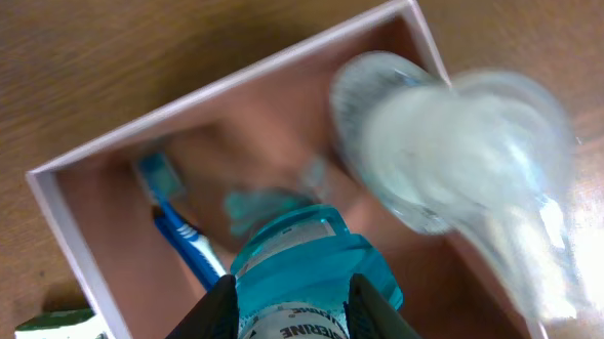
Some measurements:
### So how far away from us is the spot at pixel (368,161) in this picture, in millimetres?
About 121 millimetres.

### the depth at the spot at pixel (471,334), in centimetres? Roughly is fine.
It's 21 centimetres away.

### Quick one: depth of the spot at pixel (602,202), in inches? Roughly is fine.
It's about 9 inches away.

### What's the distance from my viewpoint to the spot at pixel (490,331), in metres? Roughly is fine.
Maybe 0.20 metres.

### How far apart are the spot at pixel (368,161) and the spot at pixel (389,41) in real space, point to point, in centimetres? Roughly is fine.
My estimate is 8 centimetres.

